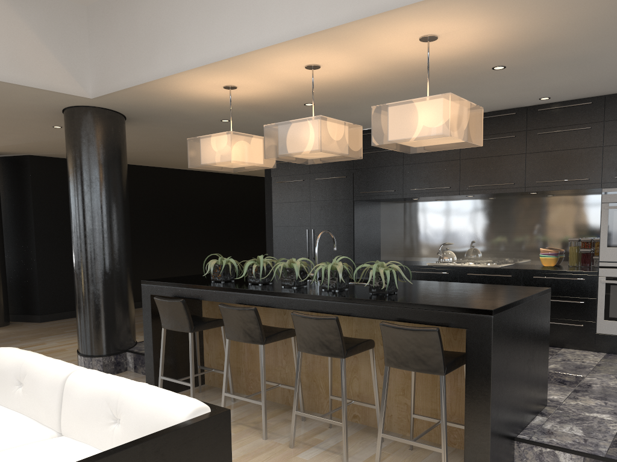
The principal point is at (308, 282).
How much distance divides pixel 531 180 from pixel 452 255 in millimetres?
1274

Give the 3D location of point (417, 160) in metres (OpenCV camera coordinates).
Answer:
(1.29, -1.44, 6.33)

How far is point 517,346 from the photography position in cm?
317

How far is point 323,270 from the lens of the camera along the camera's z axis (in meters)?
3.70

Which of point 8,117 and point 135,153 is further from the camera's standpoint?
point 135,153

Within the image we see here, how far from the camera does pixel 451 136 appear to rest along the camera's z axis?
126 inches

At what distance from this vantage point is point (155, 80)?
14.4ft

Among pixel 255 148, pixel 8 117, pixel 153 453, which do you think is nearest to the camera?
pixel 153 453

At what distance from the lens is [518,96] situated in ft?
16.8

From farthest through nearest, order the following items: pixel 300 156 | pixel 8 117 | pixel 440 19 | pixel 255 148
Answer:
pixel 8 117, pixel 255 148, pixel 300 156, pixel 440 19

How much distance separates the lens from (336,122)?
153 inches

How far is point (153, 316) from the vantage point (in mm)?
4684

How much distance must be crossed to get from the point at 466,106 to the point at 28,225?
771 cm

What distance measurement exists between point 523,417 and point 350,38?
2.67 m

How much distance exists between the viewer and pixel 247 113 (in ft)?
18.7

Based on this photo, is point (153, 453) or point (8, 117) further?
point (8, 117)

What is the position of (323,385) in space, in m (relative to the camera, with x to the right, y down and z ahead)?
(0.12, 0.84, 4.28)

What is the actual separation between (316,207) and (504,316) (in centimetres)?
463

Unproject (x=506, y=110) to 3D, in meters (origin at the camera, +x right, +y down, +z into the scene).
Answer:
(2.10, -1.82, 5.65)

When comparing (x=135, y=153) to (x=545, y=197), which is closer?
(x=545, y=197)

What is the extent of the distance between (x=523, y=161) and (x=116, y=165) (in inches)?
167

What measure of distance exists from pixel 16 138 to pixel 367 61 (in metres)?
5.25

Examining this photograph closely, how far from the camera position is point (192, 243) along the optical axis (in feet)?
36.9
